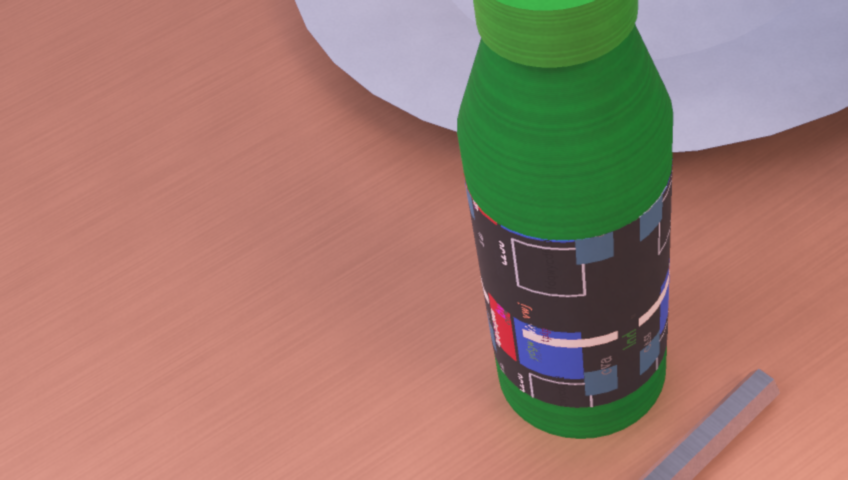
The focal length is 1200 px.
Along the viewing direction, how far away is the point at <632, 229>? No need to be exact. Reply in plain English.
0.24m.
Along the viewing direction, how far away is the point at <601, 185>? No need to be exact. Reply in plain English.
0.23m.
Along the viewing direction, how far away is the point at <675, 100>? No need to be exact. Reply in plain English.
0.35m.
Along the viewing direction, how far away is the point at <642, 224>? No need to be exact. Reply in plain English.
0.24m.
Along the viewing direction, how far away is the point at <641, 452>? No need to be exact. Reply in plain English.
0.29m.
